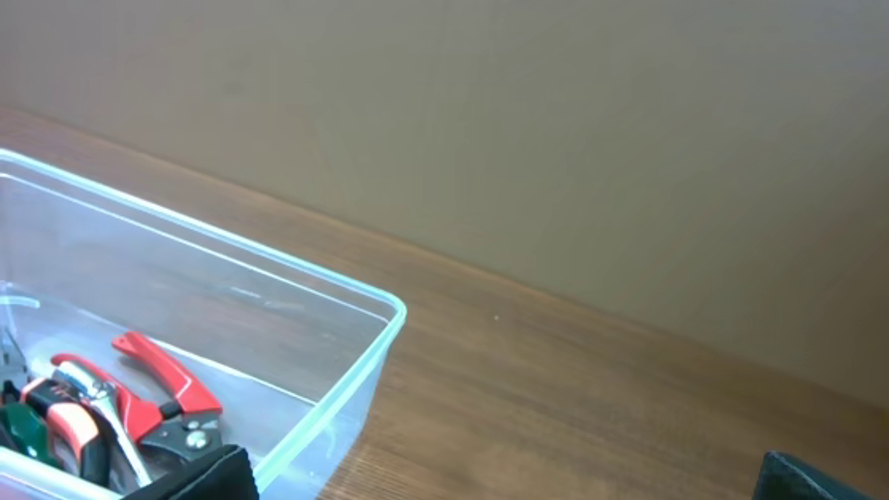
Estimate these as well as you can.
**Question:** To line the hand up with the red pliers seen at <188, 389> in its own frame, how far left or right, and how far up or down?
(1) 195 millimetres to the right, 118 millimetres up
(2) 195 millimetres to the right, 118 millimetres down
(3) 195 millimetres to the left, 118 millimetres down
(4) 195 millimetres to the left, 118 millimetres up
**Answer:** (3) 195 millimetres to the left, 118 millimetres down

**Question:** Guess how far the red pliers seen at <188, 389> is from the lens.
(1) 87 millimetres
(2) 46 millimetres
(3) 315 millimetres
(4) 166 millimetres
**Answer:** (3) 315 millimetres

